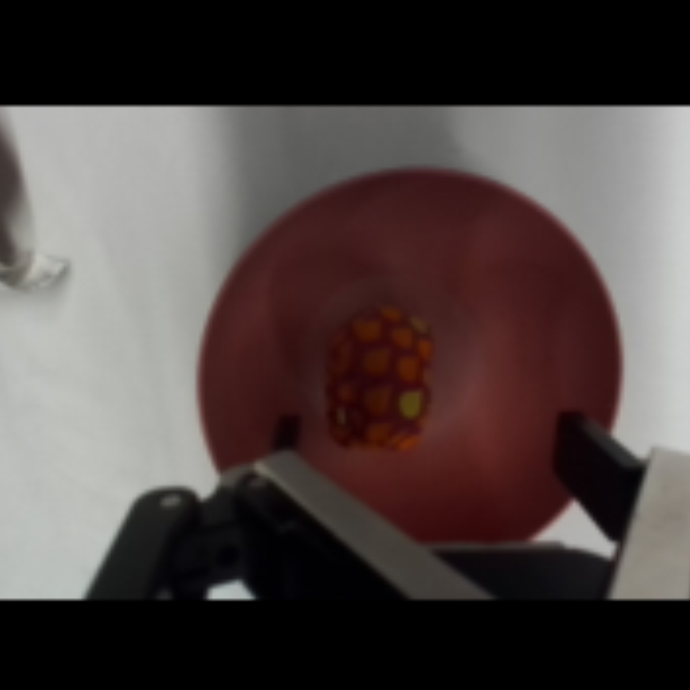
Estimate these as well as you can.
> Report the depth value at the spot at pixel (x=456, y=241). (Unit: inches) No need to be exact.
The depth is 8 in.
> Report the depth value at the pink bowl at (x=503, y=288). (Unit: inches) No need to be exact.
The depth is 9 in.
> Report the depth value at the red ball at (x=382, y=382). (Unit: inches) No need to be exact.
The depth is 8 in.
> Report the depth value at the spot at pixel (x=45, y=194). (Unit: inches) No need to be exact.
The depth is 9 in.
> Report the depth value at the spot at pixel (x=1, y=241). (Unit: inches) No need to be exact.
The depth is 9 in.
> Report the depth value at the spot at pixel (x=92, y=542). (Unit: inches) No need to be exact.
The depth is 10 in.
